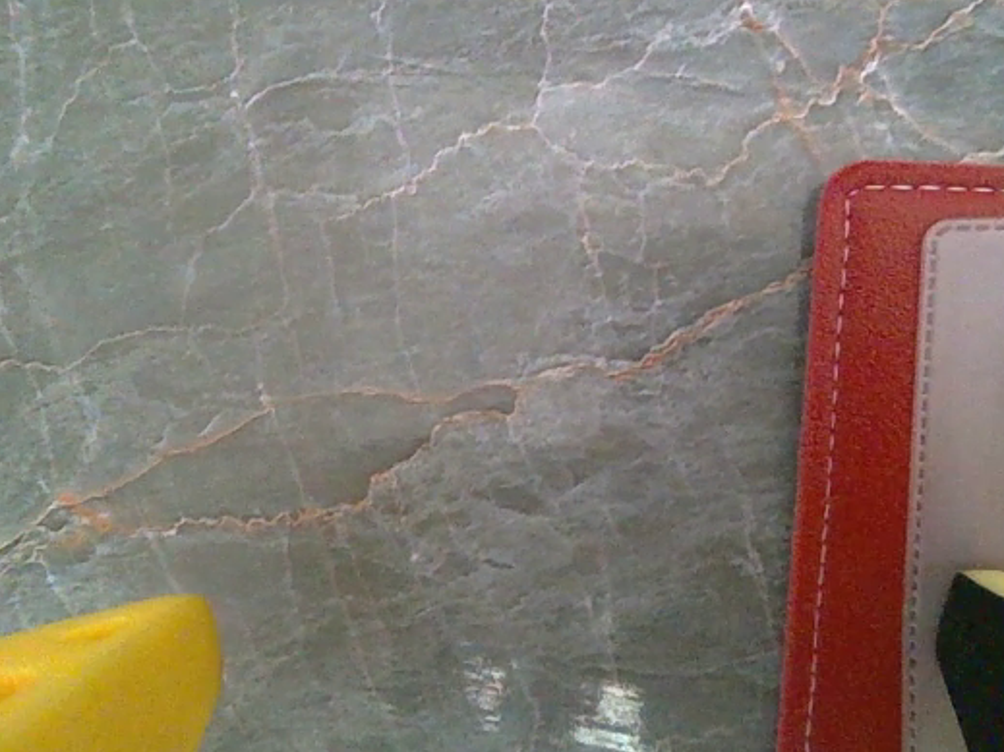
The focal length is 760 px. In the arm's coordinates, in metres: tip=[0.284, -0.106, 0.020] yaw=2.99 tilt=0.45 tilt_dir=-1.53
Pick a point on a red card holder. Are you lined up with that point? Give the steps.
Red card holder: pixel (840, 718)
Spot straight below the gripper: (585, 582)
Gap right in the image: about 0.034 m
Gap up in the image: about -0.017 m
Image right, in the arm's axes = (cos(yaw), sin(yaw)) = (cos(2.99), sin(2.99)) = (-0.989, 0.151)
Image up, in the arm's axes = (-sin(yaw), cos(yaw)) = (-0.151, -0.989)
Move = gap right * image right + gap up * image up = 0.034 * (-0.989, 0.151) + (-0.017) * (-0.151, -0.989) = (-0.031, 0.022) m
Goal = tip + move = (0.284, -0.106) + (-0.031, 0.022) = (0.253, -0.084) m
Distance to move = sqrt((-0.031)^2 + 0.022^2) = 0.038 m
Lined up (within 0.02 m)? 0.038 >= 0.02, so no
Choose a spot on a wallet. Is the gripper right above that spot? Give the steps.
Wallet: pixel (999, 387)
Spot straight below the gripper: (585, 582)
Gap right in the image: about 0.053 m
Gap up in the image: about 0.026 m
Image right, in the arm's axes = (cos(yaw), sin(yaw)) = (cos(2.99), sin(2.99)) = (-0.989, 0.151)
Image up, in the arm's axes = (-sin(yaw), cos(yaw)) = (-0.151, -0.989)
Move = gap right * image right + gap up * image up = 0.053 * (-0.989, 0.151) + 0.026 * (-0.151, -0.989) = (-0.056, -0.018) m
Goal = tip + move = (0.284, -0.106) + (-0.056, -0.018) = (0.228, -0.124) m
Distance to move = sqrt((-0.056)^2 + (-0.018)^2) = 0.059 m
Lined up (within 0.02 m)? 0.059 >= 0.02, so no
